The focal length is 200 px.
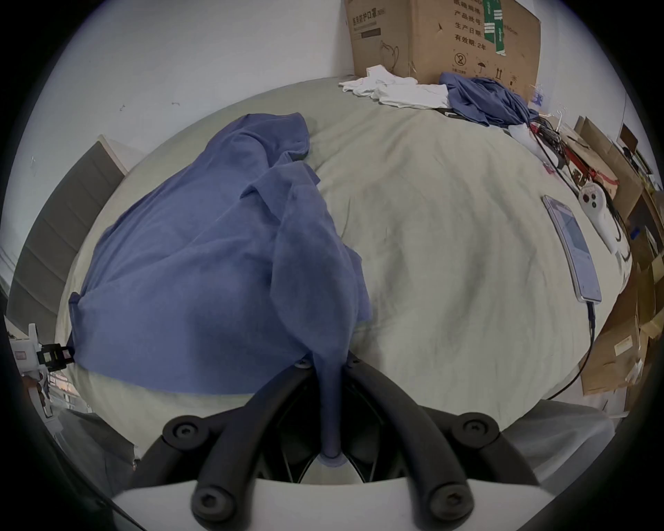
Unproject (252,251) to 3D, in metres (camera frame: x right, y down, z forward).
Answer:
(-0.062, -0.011, 0.144)

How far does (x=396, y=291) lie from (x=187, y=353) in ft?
0.527

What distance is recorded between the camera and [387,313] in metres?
0.119

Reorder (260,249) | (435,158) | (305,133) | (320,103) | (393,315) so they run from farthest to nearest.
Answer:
(320,103)
(305,133)
(435,158)
(260,249)
(393,315)

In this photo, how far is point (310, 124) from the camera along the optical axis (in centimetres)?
28.6

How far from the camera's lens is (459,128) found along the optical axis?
243mm

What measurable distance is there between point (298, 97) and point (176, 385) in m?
0.691

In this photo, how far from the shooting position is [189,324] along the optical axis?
0.122 metres

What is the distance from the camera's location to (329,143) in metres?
0.233

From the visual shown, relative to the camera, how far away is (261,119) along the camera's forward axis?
0.808 ft

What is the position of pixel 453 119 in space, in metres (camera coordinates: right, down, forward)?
(0.238, -0.286, 0.264)

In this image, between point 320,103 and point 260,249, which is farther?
point 320,103

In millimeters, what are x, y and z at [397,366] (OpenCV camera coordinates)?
(39, 59, 102)

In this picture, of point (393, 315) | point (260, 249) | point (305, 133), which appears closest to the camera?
point (393, 315)

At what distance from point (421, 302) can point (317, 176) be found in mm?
160

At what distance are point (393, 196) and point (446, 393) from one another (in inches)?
6.35

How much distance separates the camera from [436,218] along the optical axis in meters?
0.150

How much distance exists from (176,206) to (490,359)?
0.362m

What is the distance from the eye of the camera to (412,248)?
0.139 m

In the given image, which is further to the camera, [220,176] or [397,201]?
[220,176]

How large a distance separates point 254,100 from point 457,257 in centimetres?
89.2

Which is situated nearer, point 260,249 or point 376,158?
point 260,249

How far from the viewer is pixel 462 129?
0.790ft
